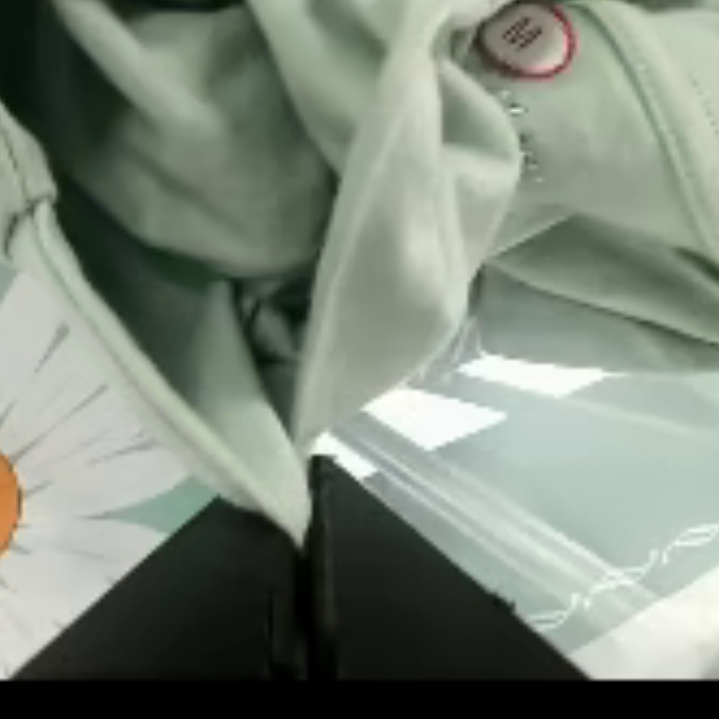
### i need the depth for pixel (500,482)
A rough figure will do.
Close to 0.30 m.

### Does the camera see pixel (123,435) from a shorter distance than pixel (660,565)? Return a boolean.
true

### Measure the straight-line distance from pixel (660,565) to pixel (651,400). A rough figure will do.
Close to 0.07 m.

